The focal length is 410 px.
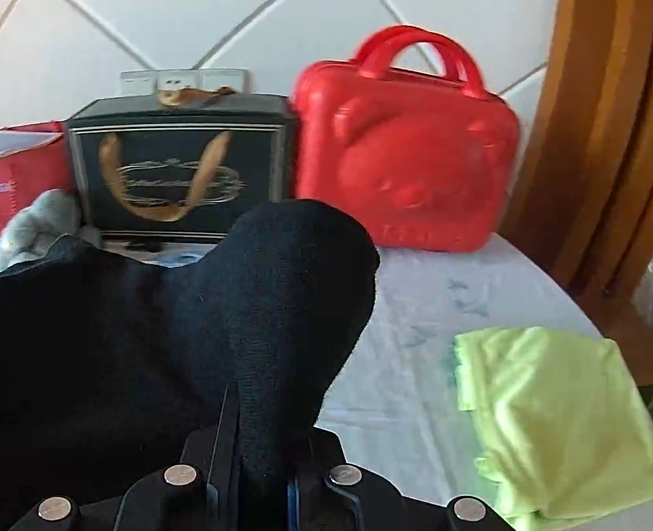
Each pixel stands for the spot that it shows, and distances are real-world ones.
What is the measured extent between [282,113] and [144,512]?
17.70 inches

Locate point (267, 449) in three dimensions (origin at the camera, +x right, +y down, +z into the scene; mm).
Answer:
(-13, 43, 89)

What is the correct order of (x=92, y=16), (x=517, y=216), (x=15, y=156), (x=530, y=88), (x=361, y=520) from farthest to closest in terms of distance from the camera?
(x=517, y=216)
(x=530, y=88)
(x=92, y=16)
(x=15, y=156)
(x=361, y=520)

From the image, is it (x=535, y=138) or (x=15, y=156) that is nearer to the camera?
(x=15, y=156)

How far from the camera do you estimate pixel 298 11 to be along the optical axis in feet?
2.173

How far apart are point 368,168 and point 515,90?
56.8 centimetres

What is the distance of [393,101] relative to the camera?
43.8cm

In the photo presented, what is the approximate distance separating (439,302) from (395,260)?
9.1 cm

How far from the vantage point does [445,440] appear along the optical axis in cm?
34.2

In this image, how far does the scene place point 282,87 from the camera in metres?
0.747

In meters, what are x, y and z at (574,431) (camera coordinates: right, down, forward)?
(0.252, 0.154, 0.323)

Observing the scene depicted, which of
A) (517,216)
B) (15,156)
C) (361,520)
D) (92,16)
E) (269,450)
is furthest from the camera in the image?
(517,216)

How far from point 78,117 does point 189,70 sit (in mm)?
359

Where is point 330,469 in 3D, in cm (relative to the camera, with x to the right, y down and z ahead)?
(0.2, 4.4, 8.1)

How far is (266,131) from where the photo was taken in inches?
17.59

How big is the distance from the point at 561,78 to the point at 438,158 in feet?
1.767

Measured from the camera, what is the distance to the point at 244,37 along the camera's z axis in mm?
679

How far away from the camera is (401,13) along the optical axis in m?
0.680

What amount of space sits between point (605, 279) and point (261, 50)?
97.7 centimetres

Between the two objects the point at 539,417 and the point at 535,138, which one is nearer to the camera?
the point at 539,417

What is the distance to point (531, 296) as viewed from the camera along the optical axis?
1.785ft

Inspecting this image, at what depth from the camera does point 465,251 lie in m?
0.609

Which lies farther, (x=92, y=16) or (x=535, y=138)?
(x=535, y=138)
